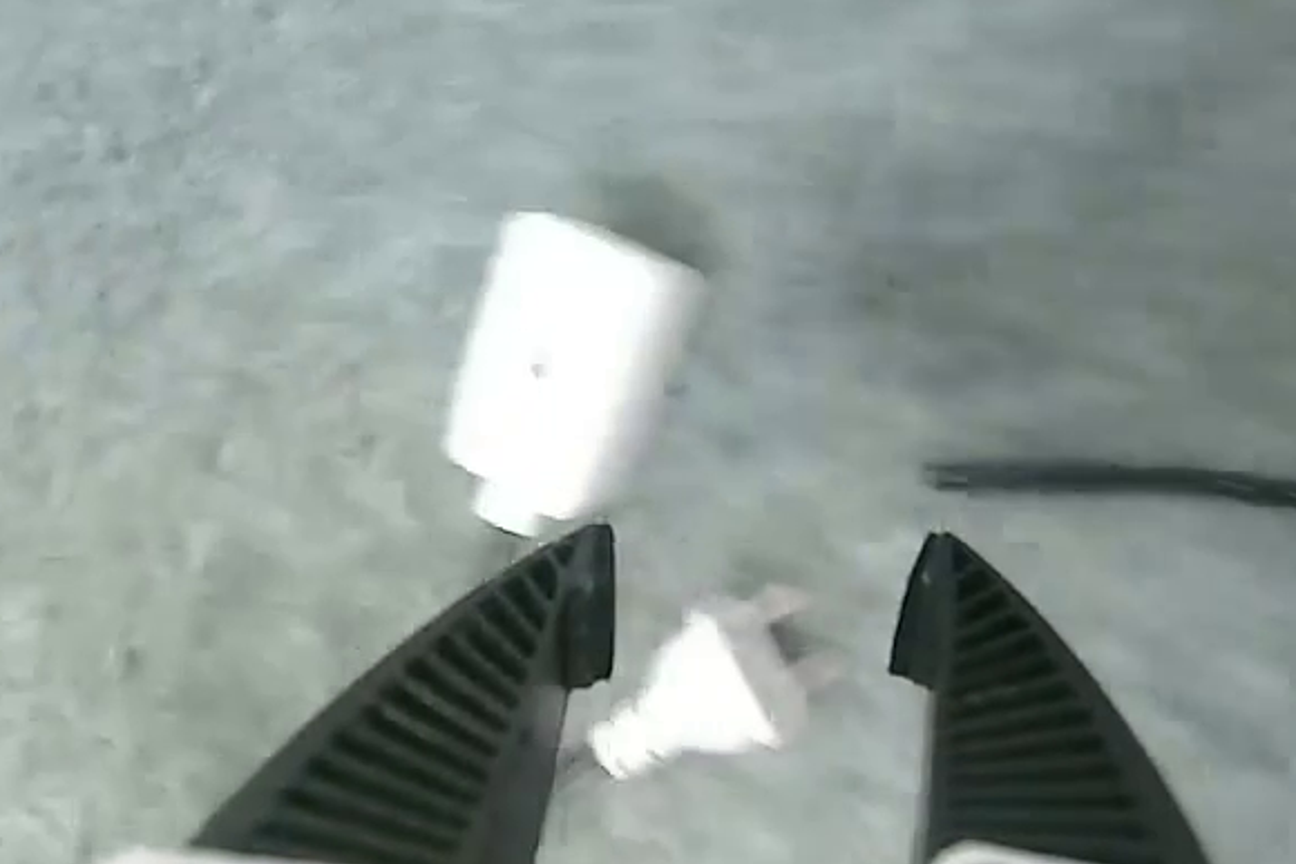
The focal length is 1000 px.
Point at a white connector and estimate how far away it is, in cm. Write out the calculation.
Location: (722, 690)
Opposite edges: (688, 616), (722, 752)
Apparent size = sqrt((722 - 688)**2 + (752 - 616)**2) = 140 px
Physical size ~ 2.4 cm
Distance from the camera = focal length * physical size / apparent size = 1000 * 2.4 / 140 = 17.1 cm
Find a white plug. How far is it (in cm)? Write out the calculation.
Location: (584, 315)
Opposite edges: (464, 350), (653, 413)
Apparent size = sqrt((653 - 464)**2 + (413 - 350)**2) = 199 px
Physical size ~ 3.6 cm
Distance from the camera = focal length * physical size / apparent size = 1000 * 3.6 / 199 = 18.1 cm
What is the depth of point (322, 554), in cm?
22.1
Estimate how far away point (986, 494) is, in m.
0.174
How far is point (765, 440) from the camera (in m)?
0.189
